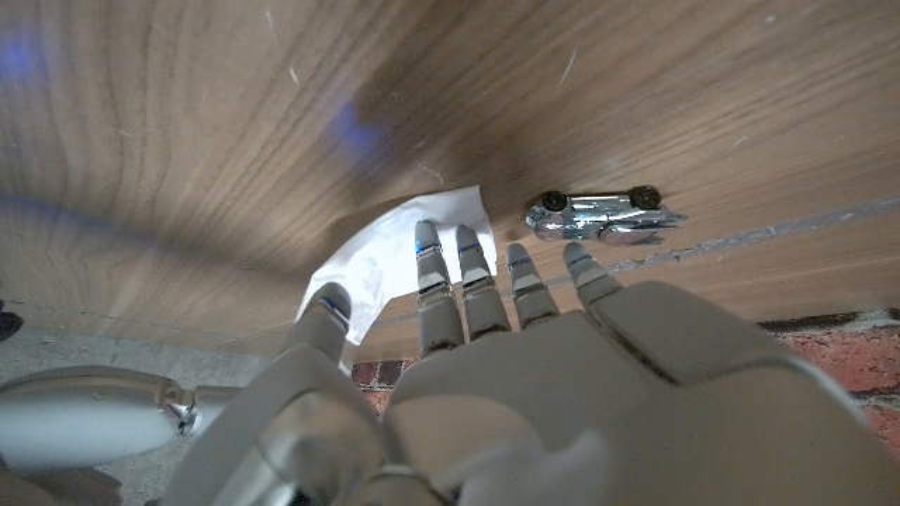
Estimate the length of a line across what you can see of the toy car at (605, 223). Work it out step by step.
Physical span ≈ 2.5 cm
Endpoints: (604, 193), (607, 242)
Apparent span = sqrt((607 - 604)^2 + (242 - 193)^2) = 49 px
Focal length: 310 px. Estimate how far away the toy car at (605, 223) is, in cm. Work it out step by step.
Depth = focal length * physical span / apparent span = 310 * 2.5 / 49 = 15.8 cm
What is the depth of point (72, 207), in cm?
19.3
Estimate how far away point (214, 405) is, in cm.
16.1
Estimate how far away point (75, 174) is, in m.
0.165
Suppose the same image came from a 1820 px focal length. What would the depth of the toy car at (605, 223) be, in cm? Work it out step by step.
Depth = focal length * physical span / apparent span = 1820 * 2.5 / 49 = 92.9 cm
